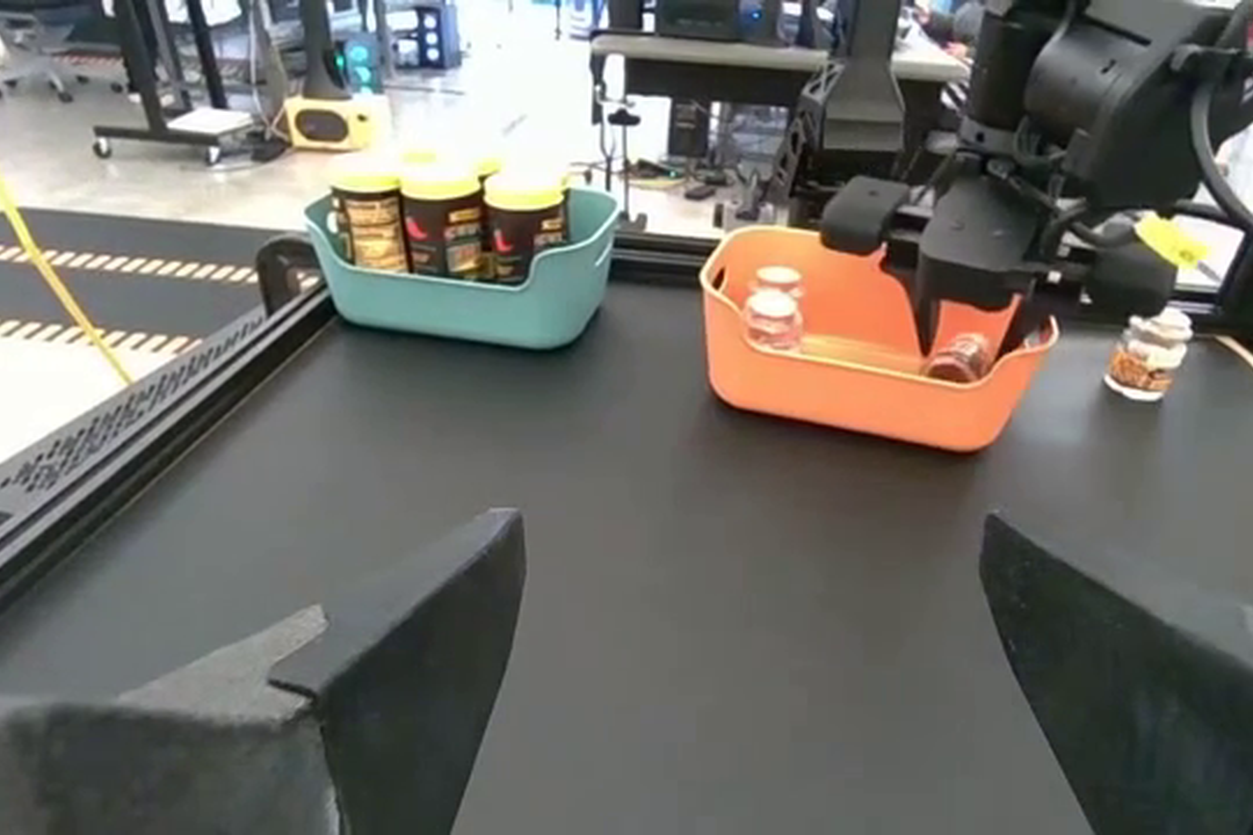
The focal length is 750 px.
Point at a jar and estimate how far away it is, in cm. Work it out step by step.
Location: (1149, 351)
Edge pixels: (1128, 395), (1171, 309)
Apparent span = sqrt((1171 - 1128)^2 + (395 - 309)^2) = 96 px
True span: about 6.3 cm
Depth = focal length * true span / apparent span = 750 * 6.3 / 96 = 49.2 cm
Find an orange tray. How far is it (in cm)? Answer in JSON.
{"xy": [820, 390], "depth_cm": 44.9}
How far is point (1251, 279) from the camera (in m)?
0.607
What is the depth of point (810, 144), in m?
0.574
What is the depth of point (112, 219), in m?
2.940
